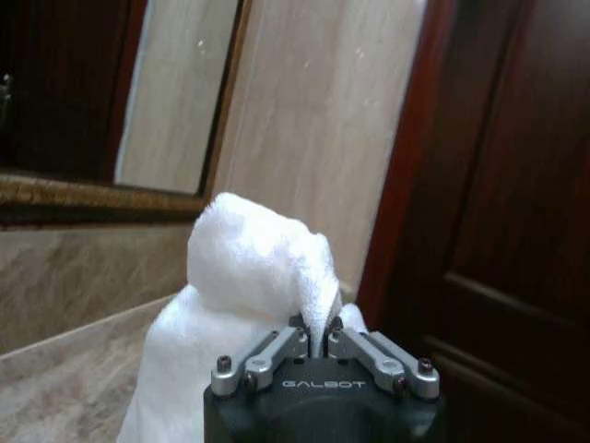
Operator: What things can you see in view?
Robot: I can see a white cloth, my gripper, a framed mirror, a stone-like wall and surface, and a dark wooden door.
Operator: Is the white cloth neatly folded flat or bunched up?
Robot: The white cloth is bunched up.
Operator: Has the point at (469, 330) got more than 100 cm of space between it and the camera?
Robot: No
Operator: Need depth of the point at (335, 48) from the camera.
Robot: Approx. 73.9 cm
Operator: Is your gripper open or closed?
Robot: My gripper is closed on part of the white cloth.
Operator: what is distance of the towel located at (249, 305) to the camera
Robot: Approx. 20.3 cm
Operator: How far apart are the point at (53, 257) and the towel located at (249, 305) in real space, point to point?
Robot: Approx. 36.0 cm
